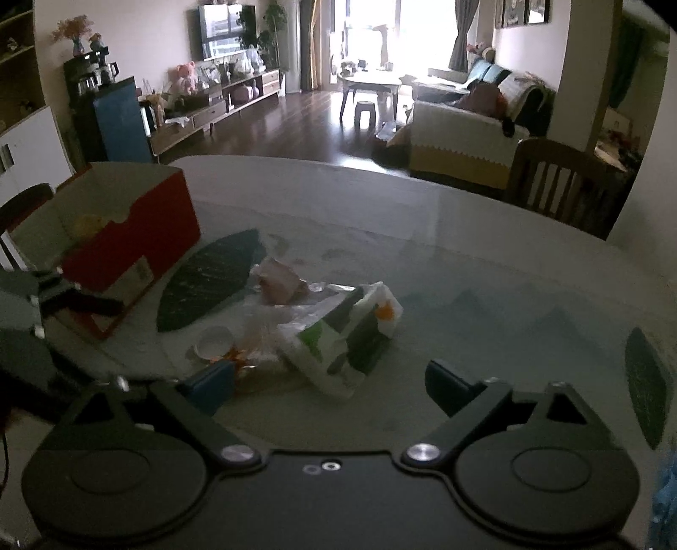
Between the box at (130, 236) and pixel (311, 364), the one lying at greater depth is the box at (130, 236).
The image puts pixel (198, 256) at a depth of 38.8 cm.
Given pixel (581, 389) and pixel (387, 68), the farther one from the lens is pixel (387, 68).
Pixel (152, 134) appears at a camera distance of 205.8 cm.
Measured point to point, pixel (166, 360) and the box at (130, 236) are 14.3 cm apart.
The range from the camera to pixel (125, 133) is 174.7 cm.
